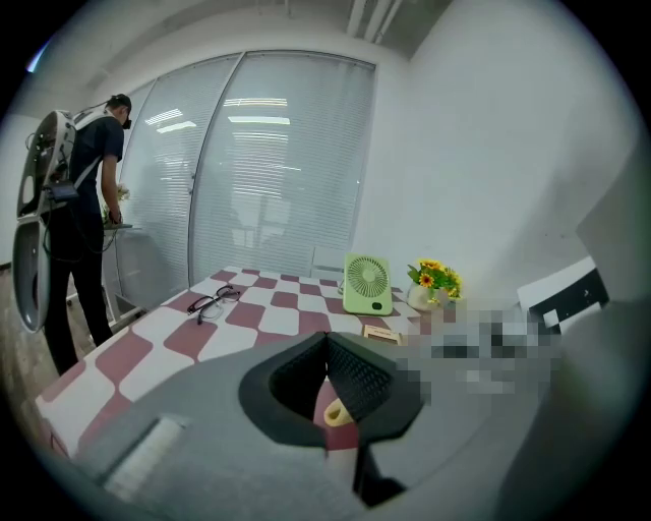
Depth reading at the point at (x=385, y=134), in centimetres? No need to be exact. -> It's 81 cm away.
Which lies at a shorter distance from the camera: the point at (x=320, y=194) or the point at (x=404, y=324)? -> The point at (x=404, y=324), it seems.
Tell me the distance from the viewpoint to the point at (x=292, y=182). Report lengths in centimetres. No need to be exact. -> Close to 85 cm.
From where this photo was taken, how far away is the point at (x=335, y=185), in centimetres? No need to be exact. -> About 87 cm from the camera.
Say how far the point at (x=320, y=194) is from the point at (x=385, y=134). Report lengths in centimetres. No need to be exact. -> About 60 cm, straight-line.
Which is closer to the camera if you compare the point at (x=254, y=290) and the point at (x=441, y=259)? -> That's the point at (x=254, y=290).
